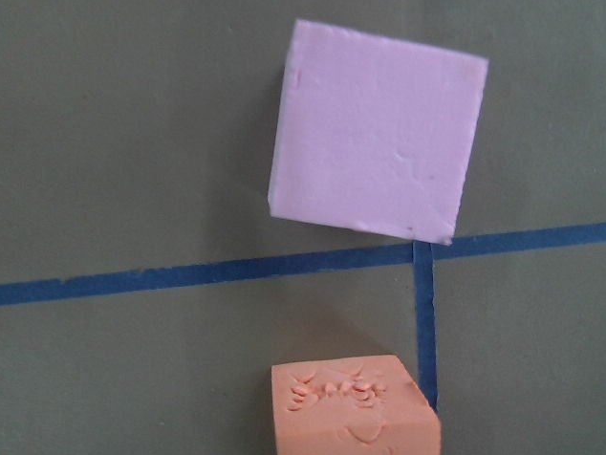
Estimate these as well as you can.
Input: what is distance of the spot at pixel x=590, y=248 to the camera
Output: Close to 8.8 inches.
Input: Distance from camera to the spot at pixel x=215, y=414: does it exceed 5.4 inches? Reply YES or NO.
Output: YES
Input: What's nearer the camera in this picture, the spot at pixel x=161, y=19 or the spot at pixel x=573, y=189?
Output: The spot at pixel x=161, y=19 sits closer.
